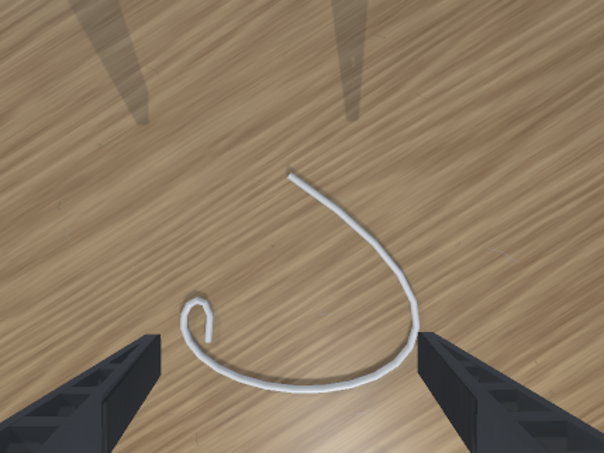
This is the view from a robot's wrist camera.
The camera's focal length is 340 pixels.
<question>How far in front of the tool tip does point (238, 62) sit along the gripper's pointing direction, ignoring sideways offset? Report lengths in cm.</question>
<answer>In the pointing direction, the distance still to close between the jaws and point (238, 62) is 7.6 centimeters.</answer>
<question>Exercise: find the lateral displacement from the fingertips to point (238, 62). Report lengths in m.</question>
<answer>The side offset from the fingertips to point (238, 62) works out to 0.031 meters to the left.</answer>
